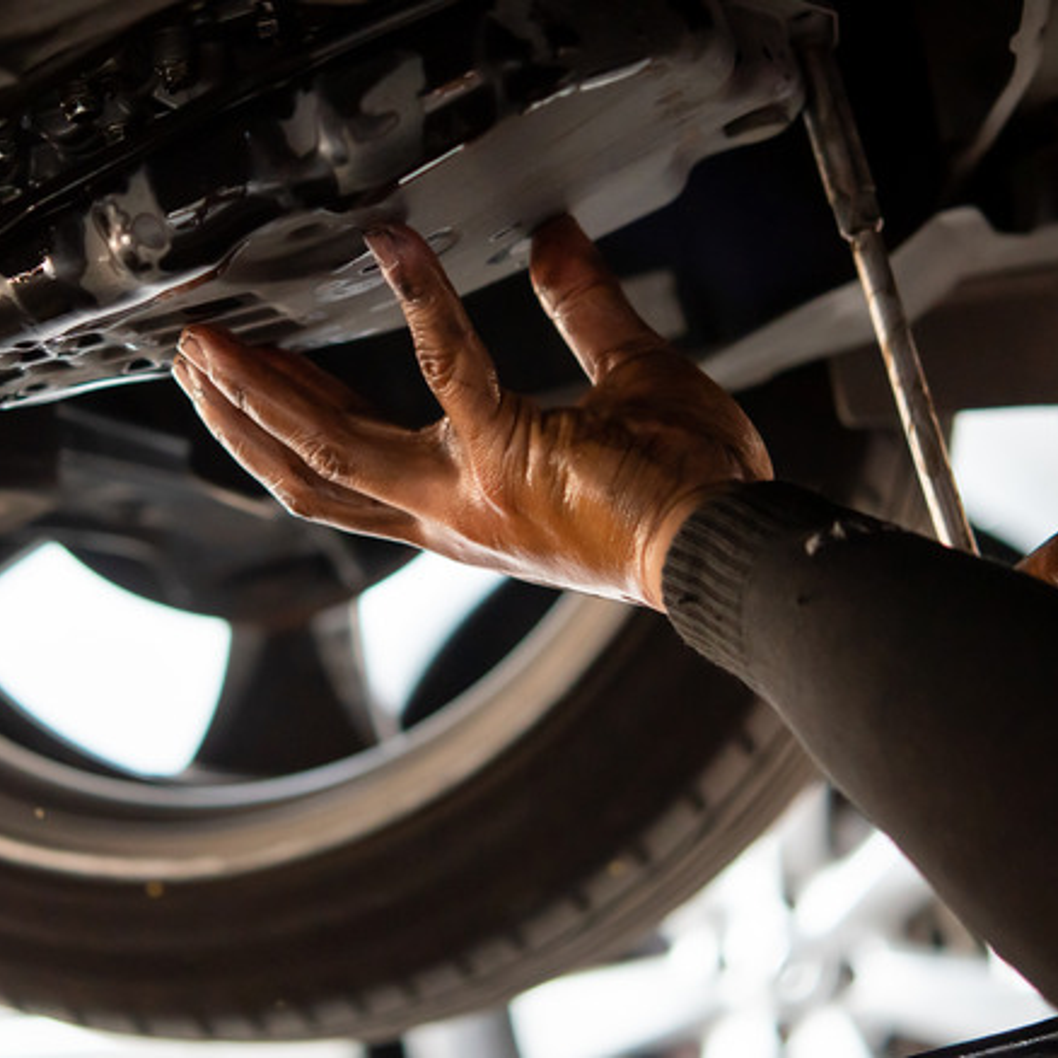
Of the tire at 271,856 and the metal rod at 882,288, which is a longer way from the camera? The tire sits farther back.
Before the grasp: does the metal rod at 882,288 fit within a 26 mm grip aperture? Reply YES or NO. YES.
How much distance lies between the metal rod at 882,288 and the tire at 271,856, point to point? Approximately 488 mm.
